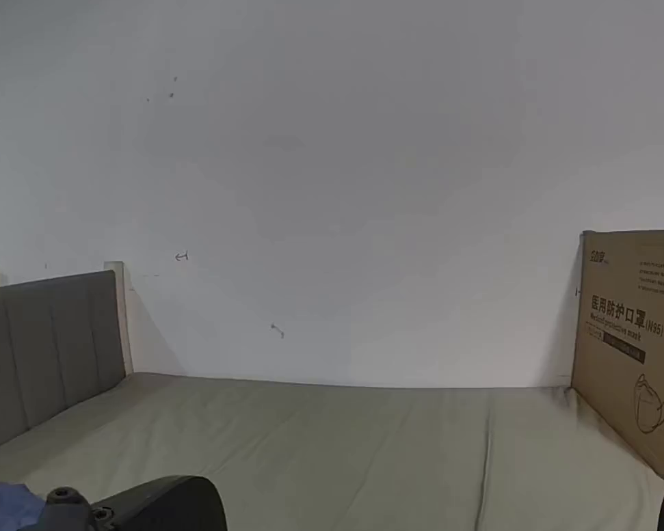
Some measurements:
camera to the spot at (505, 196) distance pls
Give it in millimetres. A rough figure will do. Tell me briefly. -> Looks like 1046 millimeters.
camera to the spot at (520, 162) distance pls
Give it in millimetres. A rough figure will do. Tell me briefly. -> Looks like 1029 millimeters.
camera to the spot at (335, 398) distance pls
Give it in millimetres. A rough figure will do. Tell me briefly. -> Looks like 1061 millimeters.
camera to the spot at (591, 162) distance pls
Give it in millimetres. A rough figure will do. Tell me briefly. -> Looks like 977 millimeters.
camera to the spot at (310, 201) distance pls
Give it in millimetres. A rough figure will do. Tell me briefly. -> Looks like 1162 millimeters.
